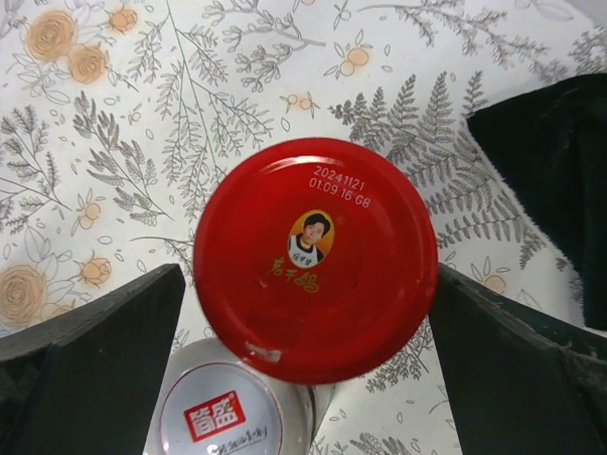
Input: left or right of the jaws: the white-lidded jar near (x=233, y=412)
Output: left
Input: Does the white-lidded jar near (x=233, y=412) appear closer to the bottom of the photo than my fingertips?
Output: yes
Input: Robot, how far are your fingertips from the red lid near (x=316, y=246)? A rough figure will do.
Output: about 0.04 m
